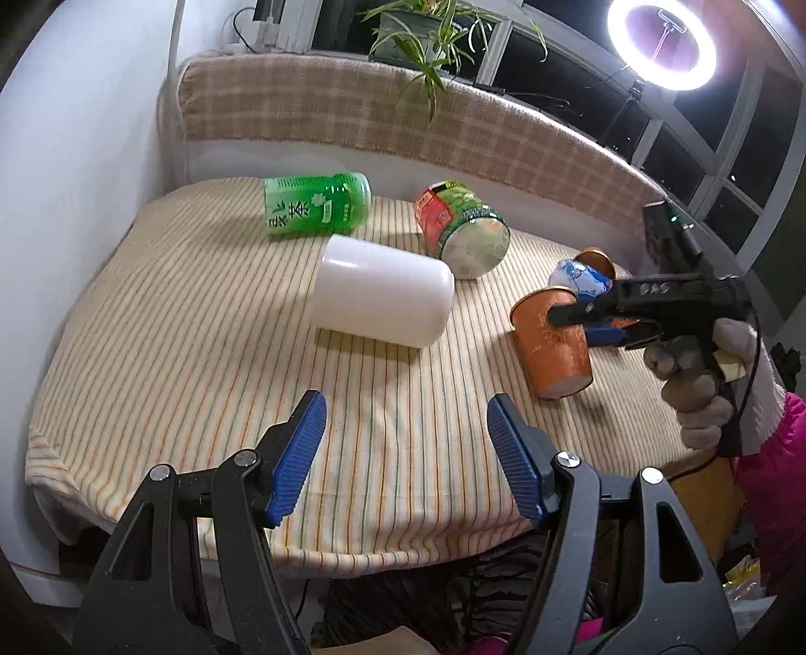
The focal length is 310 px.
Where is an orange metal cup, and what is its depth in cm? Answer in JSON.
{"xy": [555, 360], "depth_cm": 23.0}
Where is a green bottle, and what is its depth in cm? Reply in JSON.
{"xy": [328, 201], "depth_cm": 30.2}
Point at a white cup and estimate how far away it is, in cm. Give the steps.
Position in the image: (371, 289)
Endpoints: (315, 278), (450, 307)
Size in the image = sqrt((450 - 315)**2 + (307 - 278)**2) = 138 px
True size ~ 9.5 cm
Depth = focal length * true size / size in the image = 310 * 9.5 / 138 = 21.3 cm
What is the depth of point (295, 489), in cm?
7.3
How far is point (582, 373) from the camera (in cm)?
21.8
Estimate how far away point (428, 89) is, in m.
0.29
